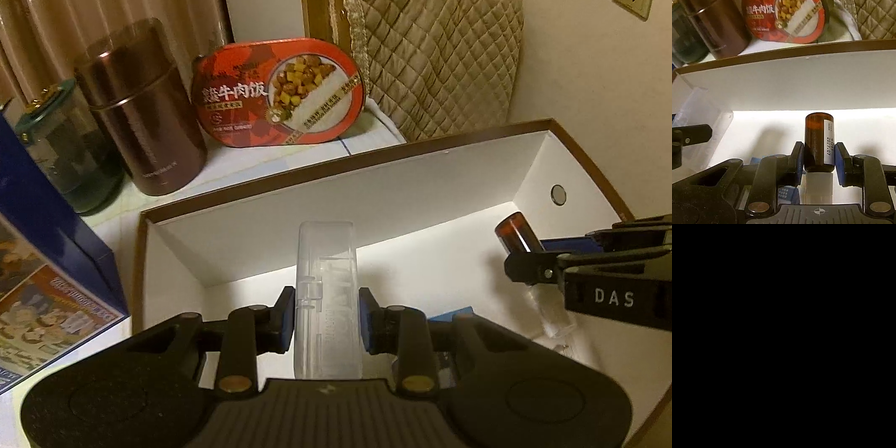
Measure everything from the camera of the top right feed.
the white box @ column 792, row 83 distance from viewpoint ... 9.9 inches
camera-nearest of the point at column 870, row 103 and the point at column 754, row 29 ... The point at column 870, row 103
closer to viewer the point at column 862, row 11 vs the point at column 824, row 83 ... The point at column 824, row 83
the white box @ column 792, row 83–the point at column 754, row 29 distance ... 10.0 inches
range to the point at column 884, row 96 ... 9.2 inches
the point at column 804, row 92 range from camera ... 10.3 inches
